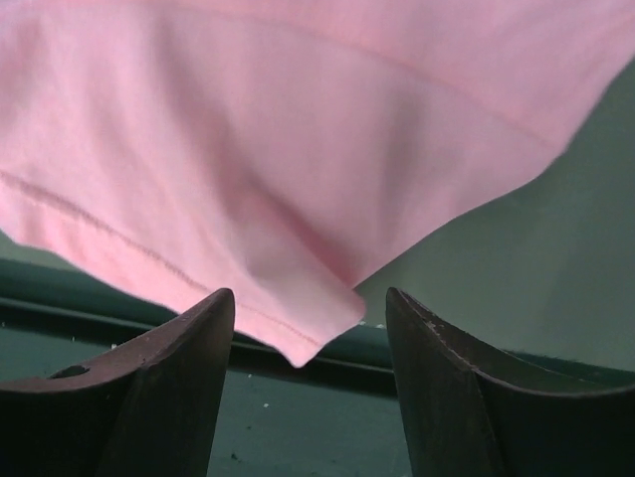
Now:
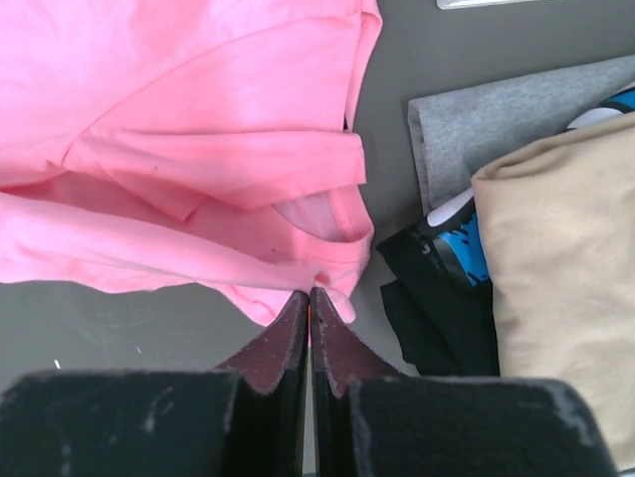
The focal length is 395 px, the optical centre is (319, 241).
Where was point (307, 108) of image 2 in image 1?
out of view
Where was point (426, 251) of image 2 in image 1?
out of view
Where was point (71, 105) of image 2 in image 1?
out of view
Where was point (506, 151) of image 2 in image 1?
out of view
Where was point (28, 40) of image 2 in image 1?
out of view
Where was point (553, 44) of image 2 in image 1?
out of view
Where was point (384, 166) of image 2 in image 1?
out of view
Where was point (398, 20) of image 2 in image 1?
out of view
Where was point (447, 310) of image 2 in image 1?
out of view
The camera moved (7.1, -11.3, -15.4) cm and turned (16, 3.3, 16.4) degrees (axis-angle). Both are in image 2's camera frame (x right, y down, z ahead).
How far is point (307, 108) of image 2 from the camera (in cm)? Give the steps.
In image 1: out of view, so can't triangulate
Depth by eye ≈ 26.0 cm
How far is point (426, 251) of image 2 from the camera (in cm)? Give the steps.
In image 1: out of view, so can't triangulate
Depth by eye ≈ 24.4 cm
